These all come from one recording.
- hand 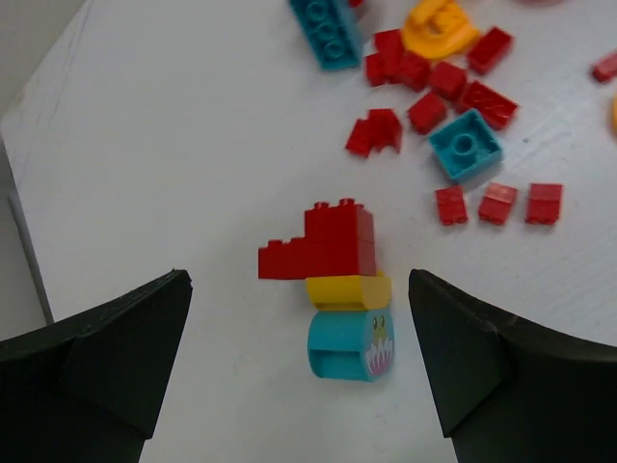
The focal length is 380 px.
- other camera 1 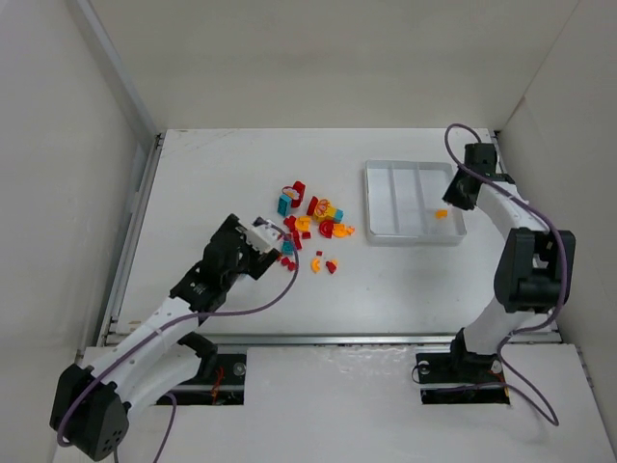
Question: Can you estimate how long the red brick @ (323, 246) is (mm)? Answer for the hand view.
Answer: about 62 mm

